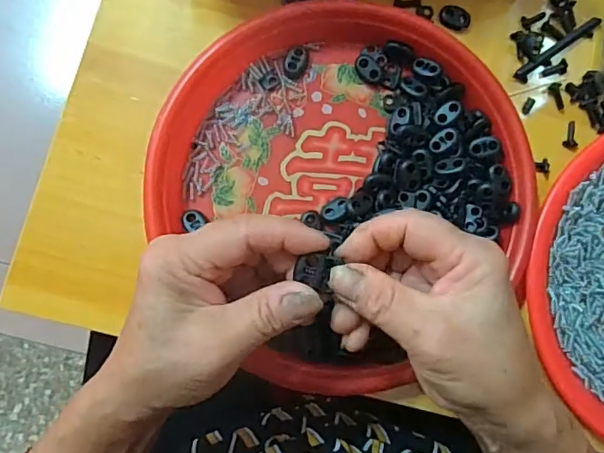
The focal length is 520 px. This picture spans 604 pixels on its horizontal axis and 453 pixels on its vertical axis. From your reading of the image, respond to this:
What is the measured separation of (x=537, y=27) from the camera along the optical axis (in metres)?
0.36

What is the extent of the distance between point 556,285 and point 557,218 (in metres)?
0.04

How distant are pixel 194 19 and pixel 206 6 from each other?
0.01 metres

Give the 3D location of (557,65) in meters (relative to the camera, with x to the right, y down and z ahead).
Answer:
(0.184, -0.116, 0.356)

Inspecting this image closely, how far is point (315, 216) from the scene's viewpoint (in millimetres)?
337

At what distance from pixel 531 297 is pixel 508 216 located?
0.05 metres

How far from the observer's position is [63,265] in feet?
1.10

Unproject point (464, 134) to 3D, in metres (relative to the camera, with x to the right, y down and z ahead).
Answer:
(0.106, -0.060, 0.330)

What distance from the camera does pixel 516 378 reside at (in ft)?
0.73

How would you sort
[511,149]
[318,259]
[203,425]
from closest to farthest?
[318,259] → [511,149] → [203,425]

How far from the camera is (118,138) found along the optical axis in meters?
0.34

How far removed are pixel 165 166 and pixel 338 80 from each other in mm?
125

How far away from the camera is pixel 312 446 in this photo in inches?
13.08

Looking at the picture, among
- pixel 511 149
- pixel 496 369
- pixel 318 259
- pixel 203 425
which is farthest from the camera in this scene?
pixel 203 425

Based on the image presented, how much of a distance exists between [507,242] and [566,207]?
4.8 cm

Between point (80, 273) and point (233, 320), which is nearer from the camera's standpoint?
point (233, 320)

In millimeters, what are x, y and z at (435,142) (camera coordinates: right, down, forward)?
(87, -54, 329)

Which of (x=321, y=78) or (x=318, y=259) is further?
(x=321, y=78)

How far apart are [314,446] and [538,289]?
0.572ft

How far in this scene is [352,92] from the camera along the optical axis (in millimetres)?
347

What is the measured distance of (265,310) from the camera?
0.24 metres

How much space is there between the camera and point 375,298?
23.6 centimetres
